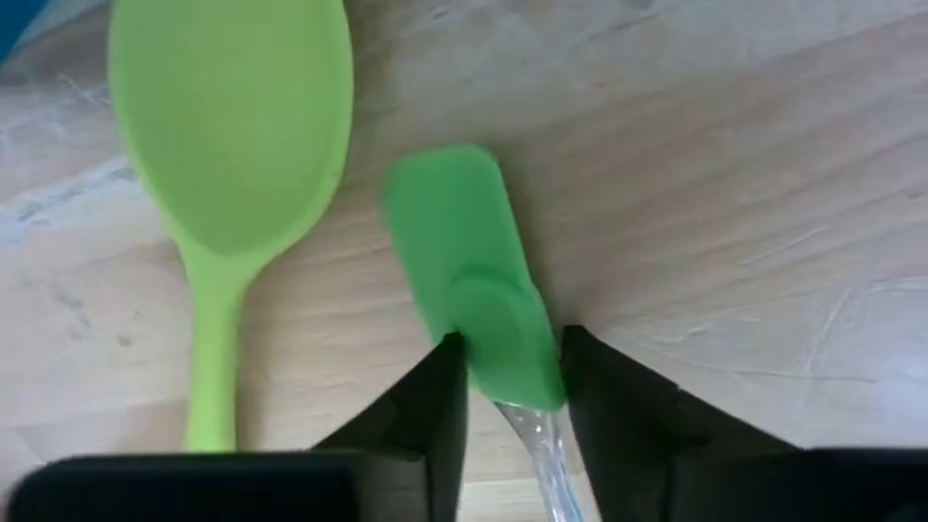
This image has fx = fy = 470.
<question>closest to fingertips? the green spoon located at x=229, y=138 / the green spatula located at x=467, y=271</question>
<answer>the green spatula</answer>
